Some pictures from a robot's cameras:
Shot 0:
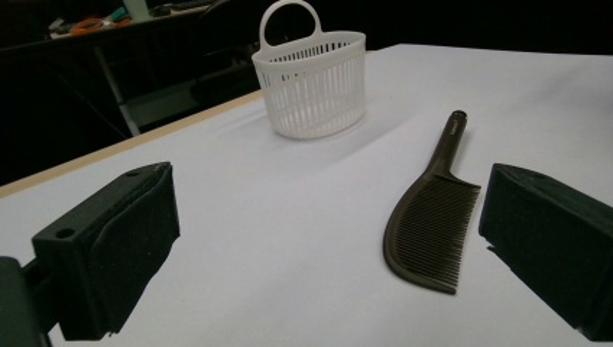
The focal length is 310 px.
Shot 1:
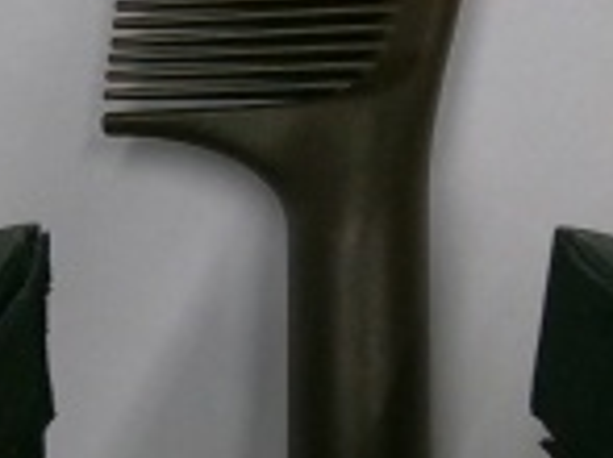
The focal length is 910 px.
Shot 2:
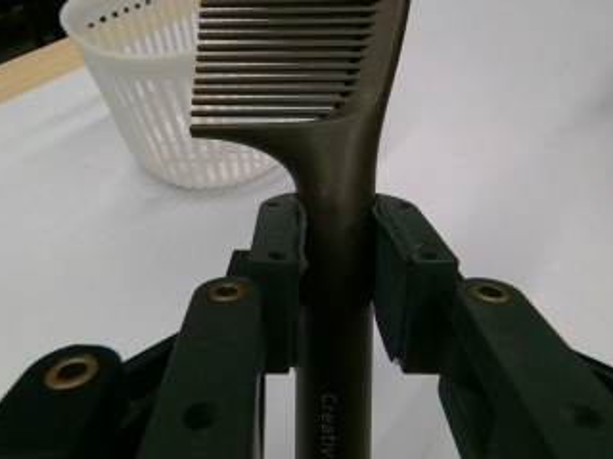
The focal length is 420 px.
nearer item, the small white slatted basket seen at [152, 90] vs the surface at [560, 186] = The small white slatted basket seen at [152, 90].
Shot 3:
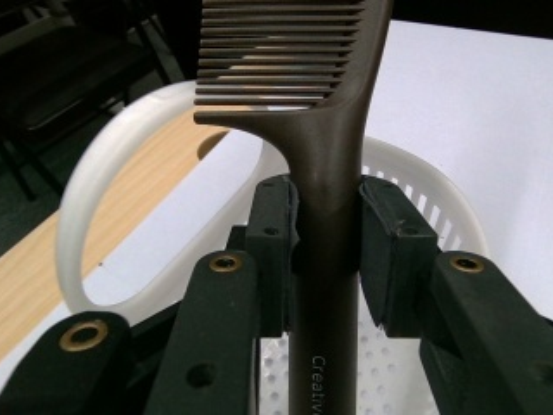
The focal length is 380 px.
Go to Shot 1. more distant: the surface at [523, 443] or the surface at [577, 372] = The surface at [523, 443].
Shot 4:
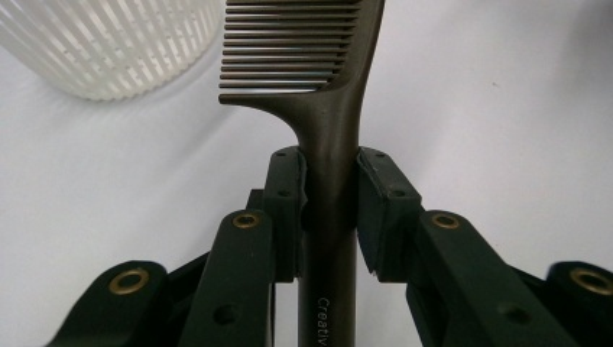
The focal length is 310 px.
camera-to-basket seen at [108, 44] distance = 157 millimeters.
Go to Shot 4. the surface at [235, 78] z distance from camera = 89 millimeters.
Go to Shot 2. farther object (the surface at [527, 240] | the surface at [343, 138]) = The surface at [527, 240].
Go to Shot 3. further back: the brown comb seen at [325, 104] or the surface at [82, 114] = The surface at [82, 114].
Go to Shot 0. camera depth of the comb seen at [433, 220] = 224 millimeters.
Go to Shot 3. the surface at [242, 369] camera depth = 51 millimeters.
